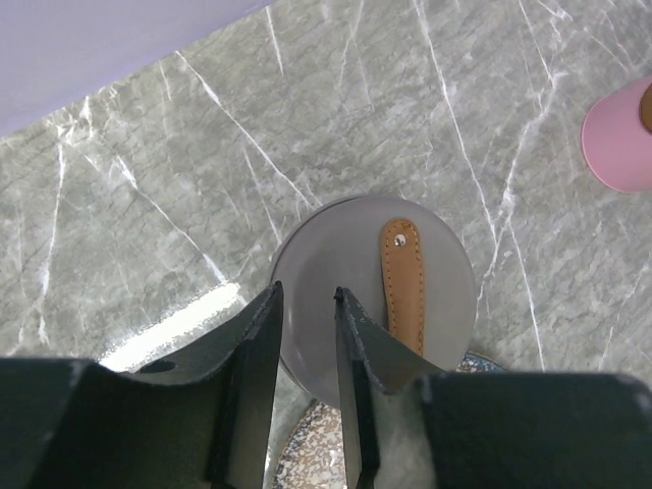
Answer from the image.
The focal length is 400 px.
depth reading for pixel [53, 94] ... 33 centimetres.
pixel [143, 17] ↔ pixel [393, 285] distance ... 33 centimetres.
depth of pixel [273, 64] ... 36 centimetres.
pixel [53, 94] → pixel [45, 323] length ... 19 centimetres.
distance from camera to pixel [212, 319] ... 34 centimetres.
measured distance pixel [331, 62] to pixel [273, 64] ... 5 centimetres.
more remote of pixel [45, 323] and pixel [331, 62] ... Pixel [331, 62].
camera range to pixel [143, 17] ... 34 centimetres.
